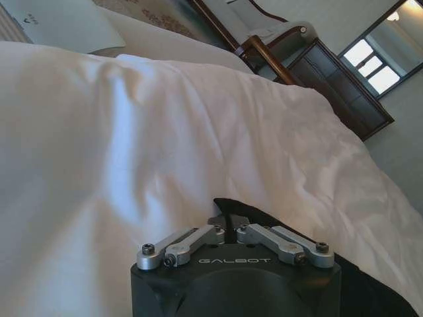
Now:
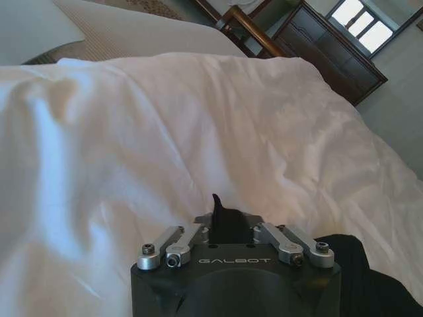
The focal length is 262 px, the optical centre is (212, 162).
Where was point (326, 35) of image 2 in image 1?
[337, 72]
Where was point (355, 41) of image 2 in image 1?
[365, 81]
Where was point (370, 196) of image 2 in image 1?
[380, 223]
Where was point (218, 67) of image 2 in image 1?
[250, 82]
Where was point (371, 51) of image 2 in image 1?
[379, 93]
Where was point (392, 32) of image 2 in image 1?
[399, 77]
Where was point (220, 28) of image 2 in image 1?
[238, 55]
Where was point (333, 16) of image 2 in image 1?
[345, 56]
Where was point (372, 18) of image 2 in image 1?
[381, 63]
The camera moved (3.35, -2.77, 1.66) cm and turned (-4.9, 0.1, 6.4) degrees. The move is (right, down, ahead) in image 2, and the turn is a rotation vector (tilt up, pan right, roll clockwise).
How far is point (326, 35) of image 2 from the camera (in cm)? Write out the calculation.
Match in image 1: (337, 72)
Lens distortion: small
With the camera's turn undone = (337, 72) rotated by (4.9, -0.1, -6.4) degrees = (329, 32)
Parallax in x = 329 − 326 = 3 px, too small to triangulate
Estimated depth ≈ 255.1 cm
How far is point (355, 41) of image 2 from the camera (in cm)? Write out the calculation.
Match in image 1: (365, 81)
Lens distortion: small
With the camera's turn undone = (365, 81) rotated by (4.9, -0.1, -6.4) degrees = (358, 39)
Parallax in x = 358 − 355 = 3 px, too small to triangulate
Estimated depth ≈ 282.9 cm
